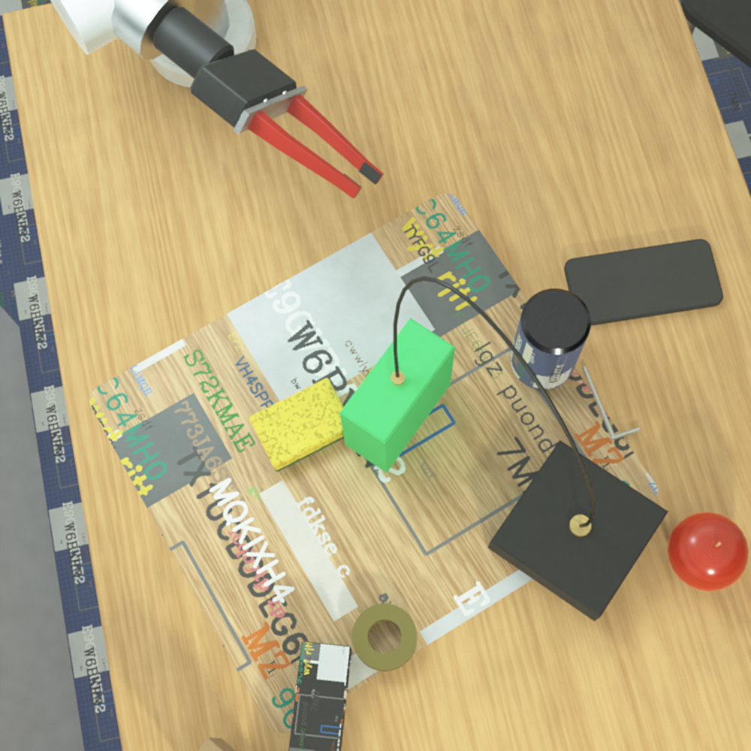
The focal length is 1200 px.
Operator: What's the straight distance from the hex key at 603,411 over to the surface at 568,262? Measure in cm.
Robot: They're about 16.5 cm apart.
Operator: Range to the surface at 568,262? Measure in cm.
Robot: Somewhere near 126.0 cm.
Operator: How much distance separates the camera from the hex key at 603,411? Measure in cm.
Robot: I'd estimate 121.4 cm.
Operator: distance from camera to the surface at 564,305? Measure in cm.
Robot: The depth is 112.4 cm.
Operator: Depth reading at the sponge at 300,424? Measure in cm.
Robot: Approximately 119.3 cm.
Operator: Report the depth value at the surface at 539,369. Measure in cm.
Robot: The camera is 116.2 cm from the surface at 539,369.
